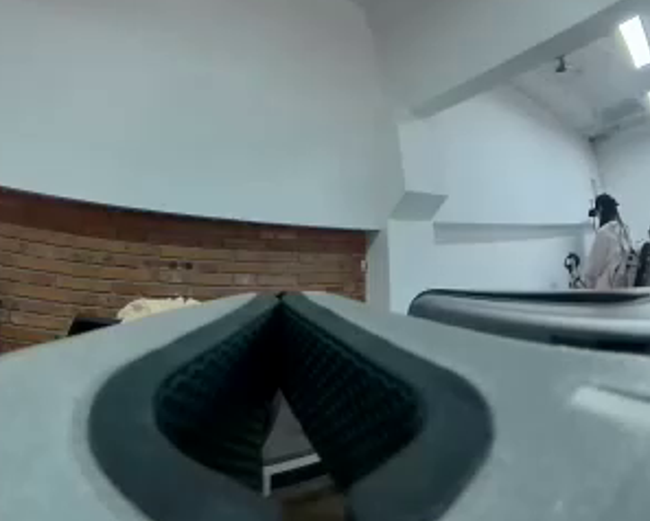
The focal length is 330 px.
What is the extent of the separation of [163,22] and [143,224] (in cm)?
101.8

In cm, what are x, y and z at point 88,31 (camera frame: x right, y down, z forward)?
(-108.5, -96.0, 101.2)

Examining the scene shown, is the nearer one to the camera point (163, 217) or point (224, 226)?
point (163, 217)

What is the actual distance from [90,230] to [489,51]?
7.065ft

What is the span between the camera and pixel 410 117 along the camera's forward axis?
6.231 feet

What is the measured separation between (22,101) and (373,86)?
2055 millimetres

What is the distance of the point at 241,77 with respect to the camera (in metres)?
1.484

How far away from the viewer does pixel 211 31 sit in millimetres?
1362

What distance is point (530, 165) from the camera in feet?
11.150

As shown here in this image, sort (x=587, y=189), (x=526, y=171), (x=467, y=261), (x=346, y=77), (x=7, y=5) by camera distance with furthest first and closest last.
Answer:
(x=587, y=189)
(x=526, y=171)
(x=467, y=261)
(x=346, y=77)
(x=7, y=5)

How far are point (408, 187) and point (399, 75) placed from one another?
78.3 centimetres

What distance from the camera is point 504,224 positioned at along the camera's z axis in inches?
114.73

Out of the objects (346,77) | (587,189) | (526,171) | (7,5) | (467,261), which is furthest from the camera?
(587,189)

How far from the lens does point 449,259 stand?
2.561 m

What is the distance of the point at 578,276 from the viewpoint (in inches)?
150.96

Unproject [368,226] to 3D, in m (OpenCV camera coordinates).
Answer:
(0.261, -0.194, 1.989)

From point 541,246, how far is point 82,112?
4.451 metres

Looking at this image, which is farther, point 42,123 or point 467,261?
point 467,261

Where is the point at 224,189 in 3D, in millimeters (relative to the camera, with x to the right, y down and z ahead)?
(-467, -314, 1471)

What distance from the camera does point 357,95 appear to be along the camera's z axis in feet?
6.414

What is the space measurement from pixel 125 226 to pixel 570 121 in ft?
19.731

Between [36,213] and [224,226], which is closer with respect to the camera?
[36,213]

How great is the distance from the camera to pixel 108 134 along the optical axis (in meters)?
1.145
